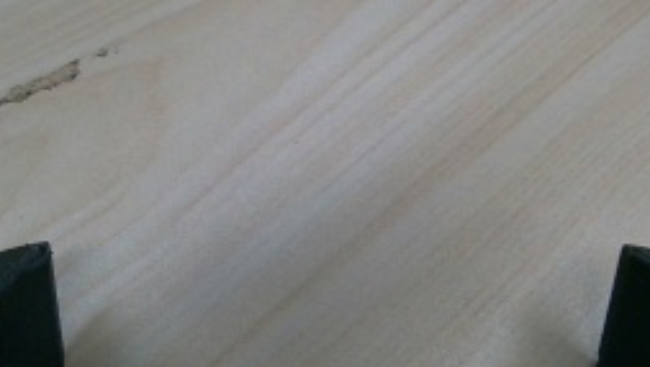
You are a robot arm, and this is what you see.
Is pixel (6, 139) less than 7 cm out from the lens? No.
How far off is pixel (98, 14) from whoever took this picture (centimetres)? 13.9
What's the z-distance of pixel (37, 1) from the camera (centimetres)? 14.0
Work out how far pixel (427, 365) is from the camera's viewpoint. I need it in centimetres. 10.3
